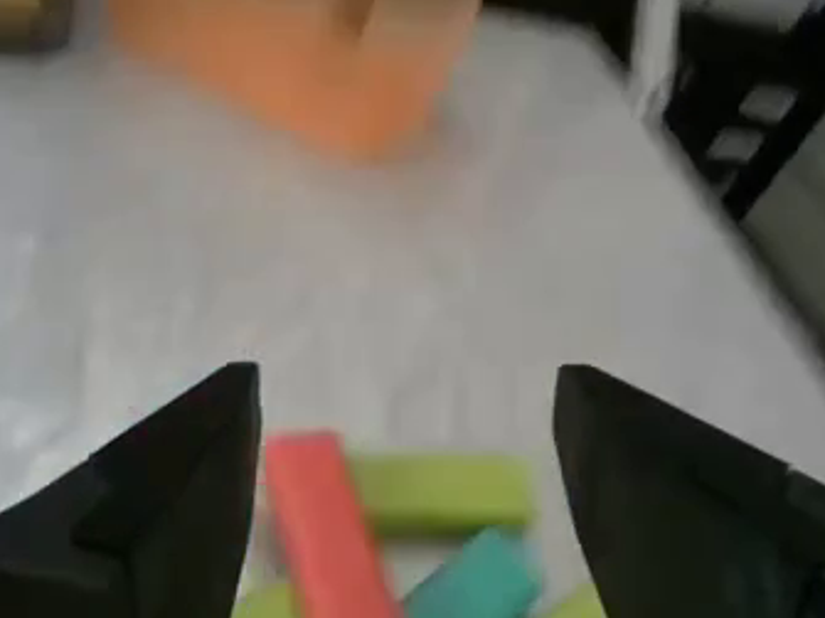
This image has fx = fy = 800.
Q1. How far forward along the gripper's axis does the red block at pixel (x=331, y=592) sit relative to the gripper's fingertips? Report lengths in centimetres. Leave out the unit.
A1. 7.4

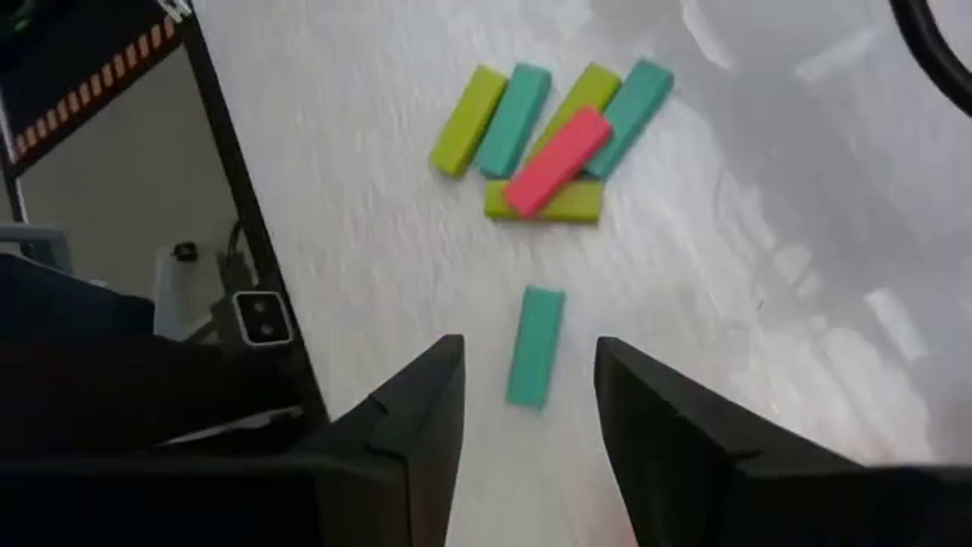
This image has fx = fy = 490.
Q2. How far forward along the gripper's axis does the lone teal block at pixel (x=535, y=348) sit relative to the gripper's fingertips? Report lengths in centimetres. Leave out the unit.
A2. 18.5

